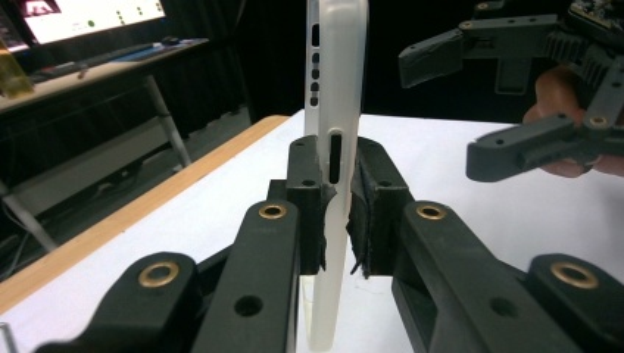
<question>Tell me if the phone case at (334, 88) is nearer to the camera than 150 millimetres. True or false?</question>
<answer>true</answer>
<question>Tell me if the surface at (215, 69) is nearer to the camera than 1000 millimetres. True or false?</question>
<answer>false</answer>
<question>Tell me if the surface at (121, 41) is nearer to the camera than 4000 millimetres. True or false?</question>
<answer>true</answer>
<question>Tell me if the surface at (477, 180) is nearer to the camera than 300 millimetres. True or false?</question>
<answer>true</answer>
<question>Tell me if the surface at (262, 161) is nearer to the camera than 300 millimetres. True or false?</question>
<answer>false</answer>
